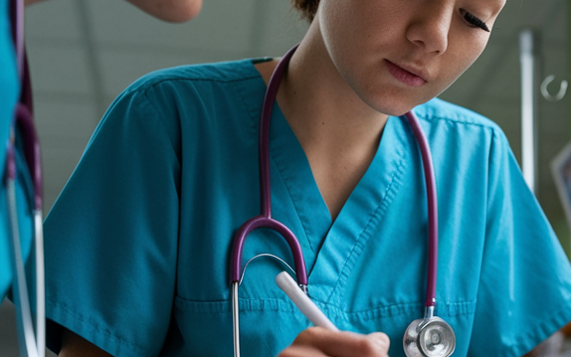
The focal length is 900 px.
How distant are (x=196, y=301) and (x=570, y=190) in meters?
2.52

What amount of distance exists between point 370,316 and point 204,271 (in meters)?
0.21

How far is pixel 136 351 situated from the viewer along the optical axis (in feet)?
3.36

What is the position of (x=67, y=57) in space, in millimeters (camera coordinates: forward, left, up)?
(4062, 969, 542)

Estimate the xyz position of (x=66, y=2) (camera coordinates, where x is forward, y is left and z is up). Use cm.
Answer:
(359, 86, 70)

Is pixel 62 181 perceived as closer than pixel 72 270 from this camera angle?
No

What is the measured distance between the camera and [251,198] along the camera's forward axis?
115 cm

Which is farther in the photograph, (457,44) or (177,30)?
(177,30)

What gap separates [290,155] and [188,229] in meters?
0.18

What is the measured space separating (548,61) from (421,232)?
295 centimetres

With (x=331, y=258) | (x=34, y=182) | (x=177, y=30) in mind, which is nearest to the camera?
(x=34, y=182)

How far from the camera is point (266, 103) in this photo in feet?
3.97

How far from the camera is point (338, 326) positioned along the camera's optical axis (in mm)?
1090

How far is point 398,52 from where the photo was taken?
3.74 ft

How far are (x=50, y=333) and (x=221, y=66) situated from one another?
43 centimetres

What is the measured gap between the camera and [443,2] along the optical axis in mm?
1126

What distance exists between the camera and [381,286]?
1134 millimetres

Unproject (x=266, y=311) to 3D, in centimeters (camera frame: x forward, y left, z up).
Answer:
(107, 2, -16)

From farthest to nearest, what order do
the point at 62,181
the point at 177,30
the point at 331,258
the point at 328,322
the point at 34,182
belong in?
the point at 62,181, the point at 177,30, the point at 331,258, the point at 328,322, the point at 34,182

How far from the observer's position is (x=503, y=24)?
140 inches

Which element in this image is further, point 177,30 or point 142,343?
point 177,30

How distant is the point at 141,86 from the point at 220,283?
0.29 meters

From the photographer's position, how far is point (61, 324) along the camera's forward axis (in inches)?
39.3
